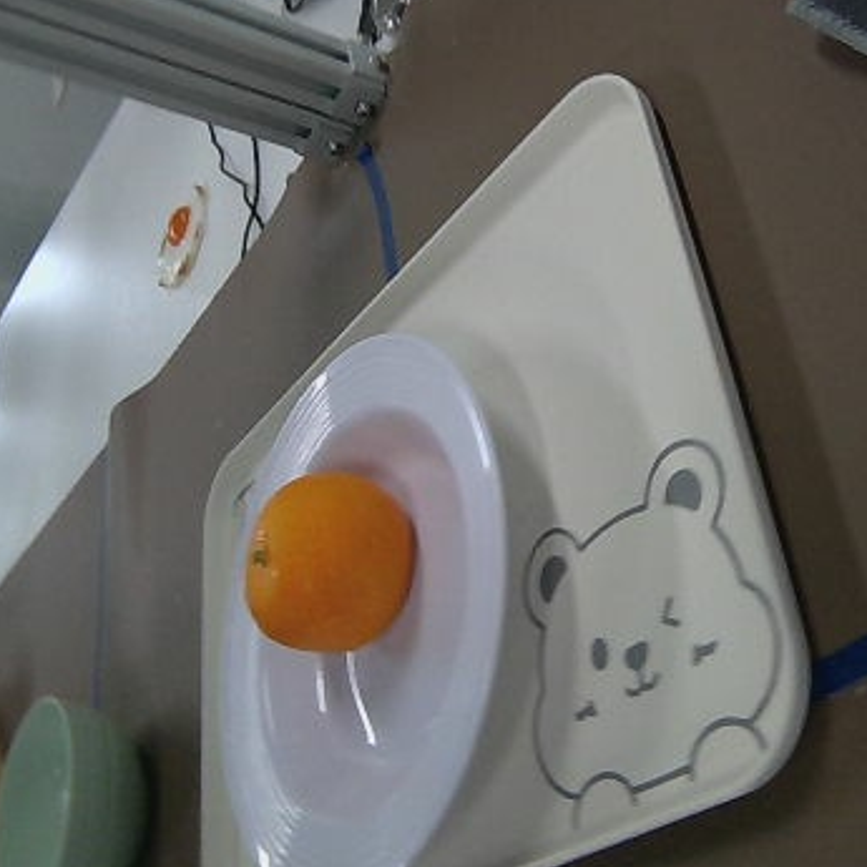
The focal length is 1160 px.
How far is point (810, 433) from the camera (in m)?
0.34
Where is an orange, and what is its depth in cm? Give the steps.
Location: (332, 539)
Edges: (330, 473), (330, 649)
Span in pixels = 649 - 473 = 176 px
True span: about 7.3 cm
Depth = focal length * true span / span in pixels = 1160 * 7.3 / 176 = 48.1 cm
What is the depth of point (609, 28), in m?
0.47
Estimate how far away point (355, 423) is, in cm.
53.1
